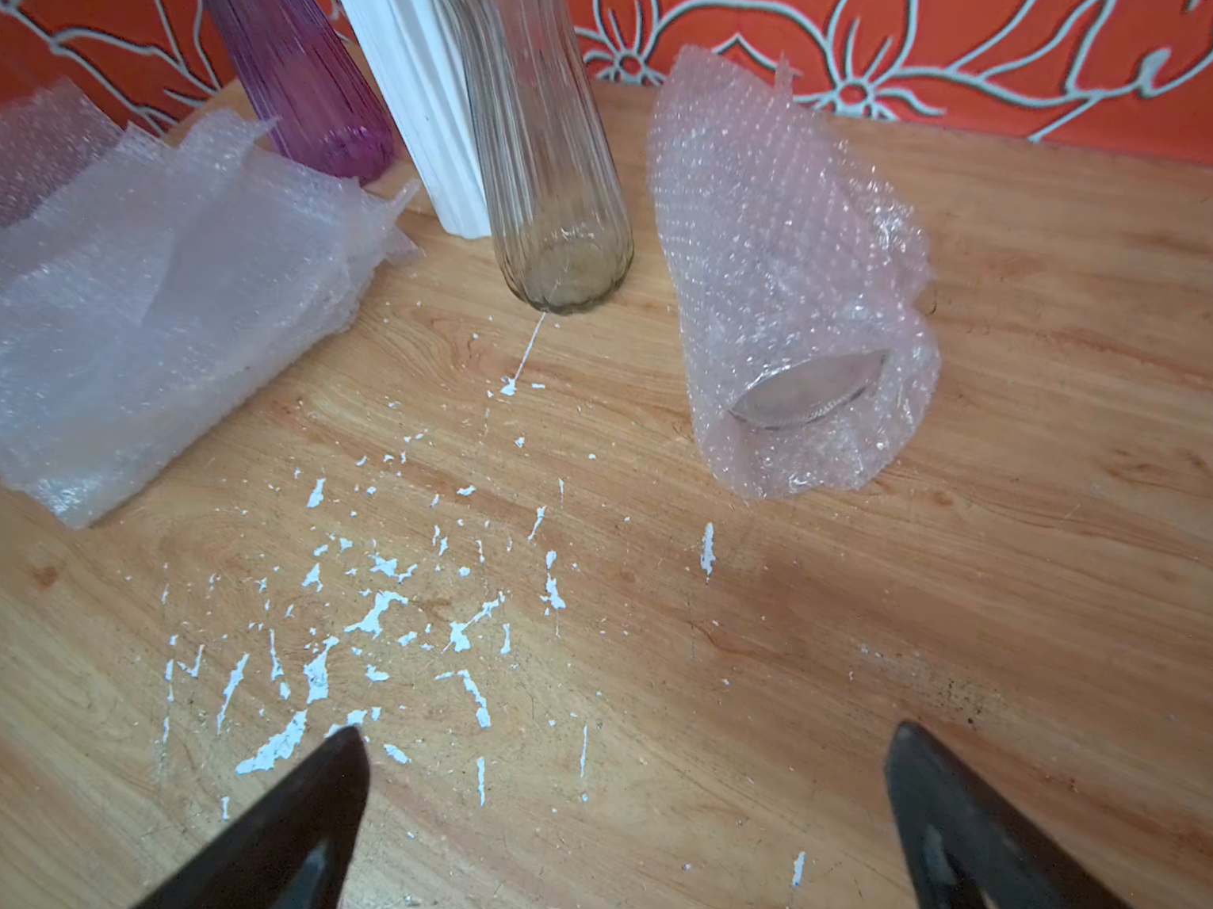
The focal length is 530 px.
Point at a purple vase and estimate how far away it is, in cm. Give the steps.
Pixel: (300, 76)
Endpoints: (251, 102), (345, 49)
Span in pixels = sqrt((345 - 251)^2 + (102 - 49)^2) = 108 px
Physical span ≈ 9.0 cm
Depth = focal length * physical span / span in pixels = 530 * 9.0 / 108 = 44.2 cm
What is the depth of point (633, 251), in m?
0.420
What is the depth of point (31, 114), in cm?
53.7
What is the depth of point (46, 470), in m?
0.341
